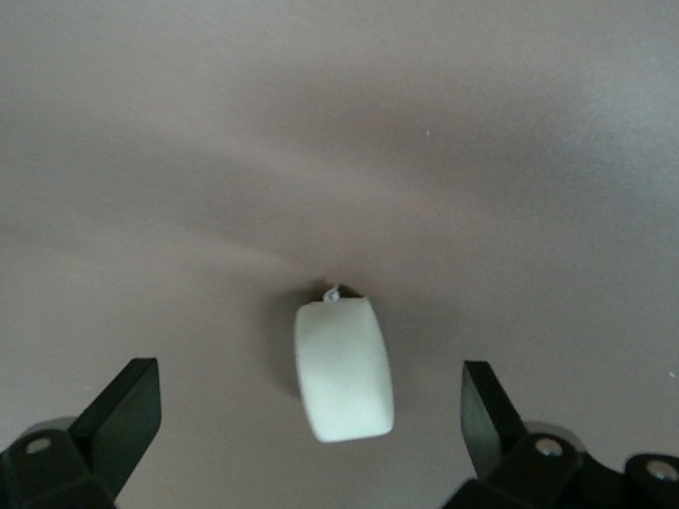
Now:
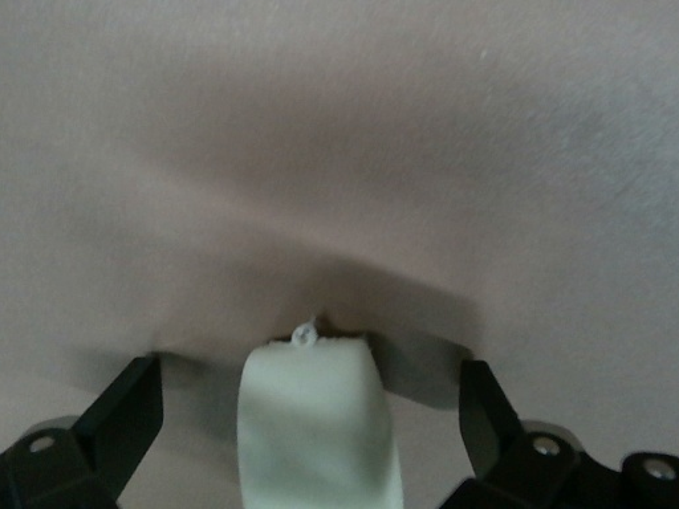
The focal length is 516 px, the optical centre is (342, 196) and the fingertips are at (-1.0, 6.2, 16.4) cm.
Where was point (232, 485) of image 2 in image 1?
[291, 397]
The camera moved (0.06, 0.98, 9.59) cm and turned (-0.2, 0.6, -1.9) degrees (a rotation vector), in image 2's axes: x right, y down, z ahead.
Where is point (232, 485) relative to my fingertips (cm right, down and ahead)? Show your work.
Same point in image 1: (291, 397)
Lens distortion: small
Corrected for the turn = (291, 397) rotated by (0.2, -0.6, 1.9) degrees = (279, 393)
Disparity in y = 393 − 485 = -92 px
Pixels from centre = 393 − 196 = 197 px
Depth = (focal length × move down − pixels from centre × move ahead) ÷ disparity = (516 × 0.98 − 197 × 9.59) ÷ (-92) = (505.68 − 1889.23) ÷ (-92) = -1383.55 ÷ (-92) = 15.0 cm
Right of the camera = (x − centre x) × depth ÷ focal length = (232 − 342) × 15.0 ÷ 516 = -3.2 cm
Down from the camera = (y − centre y) × depth ÷ focal length = (485 − 196) × 15.0 ÷ 516 = 8.4 cm
From the fingertips = (right, down, depth) − fingertips = (-3.2, 8.4, 15.0) − (-1.0, 6.2, 16.4) = (-2.2, 2.2, -1.4) cm
Between the fingers? no
